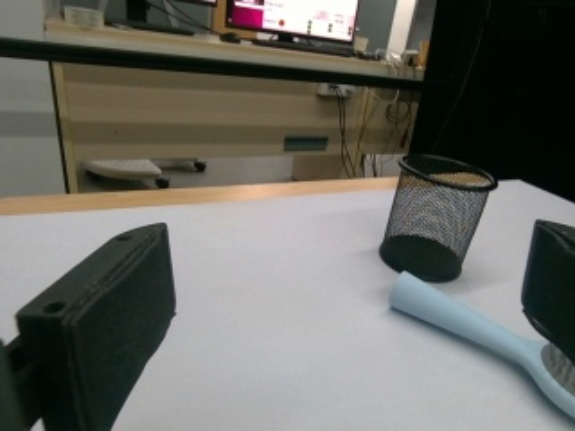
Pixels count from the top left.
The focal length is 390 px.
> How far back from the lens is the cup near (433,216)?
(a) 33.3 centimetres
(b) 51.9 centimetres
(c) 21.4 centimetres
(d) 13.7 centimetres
a
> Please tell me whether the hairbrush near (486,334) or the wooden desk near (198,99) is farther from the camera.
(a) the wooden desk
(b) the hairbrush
a
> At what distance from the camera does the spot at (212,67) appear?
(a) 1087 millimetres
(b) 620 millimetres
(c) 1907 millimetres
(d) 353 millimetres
a
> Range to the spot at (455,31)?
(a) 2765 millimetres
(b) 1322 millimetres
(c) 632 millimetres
b
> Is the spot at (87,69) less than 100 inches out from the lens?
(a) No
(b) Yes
b
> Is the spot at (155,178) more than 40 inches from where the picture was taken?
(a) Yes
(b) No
a
